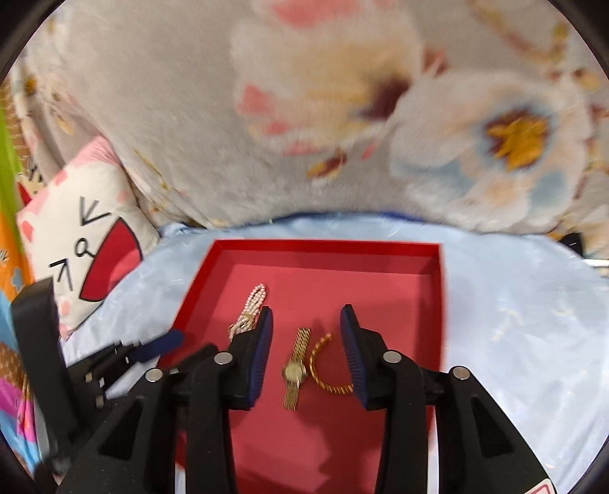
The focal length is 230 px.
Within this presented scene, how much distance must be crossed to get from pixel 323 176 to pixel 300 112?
81 millimetres

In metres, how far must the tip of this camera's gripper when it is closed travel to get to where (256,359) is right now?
0.054

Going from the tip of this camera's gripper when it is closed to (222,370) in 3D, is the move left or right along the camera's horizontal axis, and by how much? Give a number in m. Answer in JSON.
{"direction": "left", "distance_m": 0.029}

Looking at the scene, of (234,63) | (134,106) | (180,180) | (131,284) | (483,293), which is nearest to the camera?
(234,63)

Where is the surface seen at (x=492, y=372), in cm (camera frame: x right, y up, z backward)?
(15.9, -10.0, -13.4)

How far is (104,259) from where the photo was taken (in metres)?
0.328

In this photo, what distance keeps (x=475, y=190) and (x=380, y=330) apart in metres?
0.168

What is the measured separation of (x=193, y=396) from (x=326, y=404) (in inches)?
5.90

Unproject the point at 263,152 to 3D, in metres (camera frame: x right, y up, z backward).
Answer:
(-0.047, 0.115, -0.241)

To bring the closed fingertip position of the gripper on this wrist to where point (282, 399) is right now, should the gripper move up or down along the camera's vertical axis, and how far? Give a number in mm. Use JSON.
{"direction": "down", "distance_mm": 92}

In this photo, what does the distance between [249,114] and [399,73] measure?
144 mm

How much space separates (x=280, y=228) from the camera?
1.089 ft

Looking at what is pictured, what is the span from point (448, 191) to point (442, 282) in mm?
107

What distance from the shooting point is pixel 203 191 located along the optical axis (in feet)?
1.080

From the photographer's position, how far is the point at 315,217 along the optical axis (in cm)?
31.2

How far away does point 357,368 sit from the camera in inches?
3.17

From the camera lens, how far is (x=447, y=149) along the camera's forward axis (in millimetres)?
164

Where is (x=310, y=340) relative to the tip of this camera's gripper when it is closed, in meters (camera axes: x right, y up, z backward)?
(0.003, -0.042, -0.079)

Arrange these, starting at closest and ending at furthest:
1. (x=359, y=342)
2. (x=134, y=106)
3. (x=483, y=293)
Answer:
(x=359, y=342) → (x=483, y=293) → (x=134, y=106)

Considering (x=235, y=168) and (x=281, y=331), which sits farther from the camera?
(x=235, y=168)

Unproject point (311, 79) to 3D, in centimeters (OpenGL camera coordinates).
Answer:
(0.4, 14.2, -15.1)

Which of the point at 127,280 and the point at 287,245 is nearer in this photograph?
the point at 287,245

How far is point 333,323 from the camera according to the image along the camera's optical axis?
0.212 metres

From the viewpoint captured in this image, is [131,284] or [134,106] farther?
[131,284]

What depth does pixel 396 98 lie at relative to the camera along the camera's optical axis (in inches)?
5.69

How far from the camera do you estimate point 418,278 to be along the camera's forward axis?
0.686 feet

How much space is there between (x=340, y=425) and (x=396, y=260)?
0.505 feet
